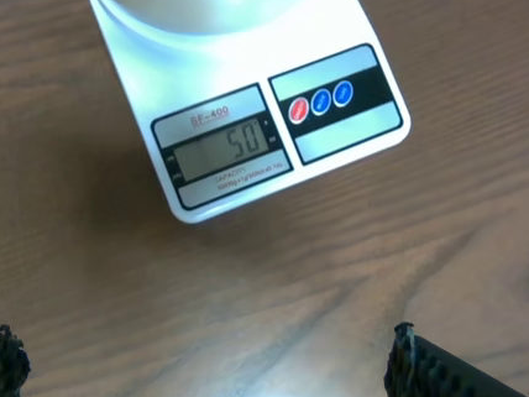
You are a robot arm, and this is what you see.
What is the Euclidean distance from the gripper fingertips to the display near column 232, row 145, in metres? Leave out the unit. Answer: 0.152
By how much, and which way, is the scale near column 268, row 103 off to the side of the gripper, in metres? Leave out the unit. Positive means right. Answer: 0.036
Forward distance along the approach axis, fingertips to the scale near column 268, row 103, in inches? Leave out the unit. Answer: 6.5
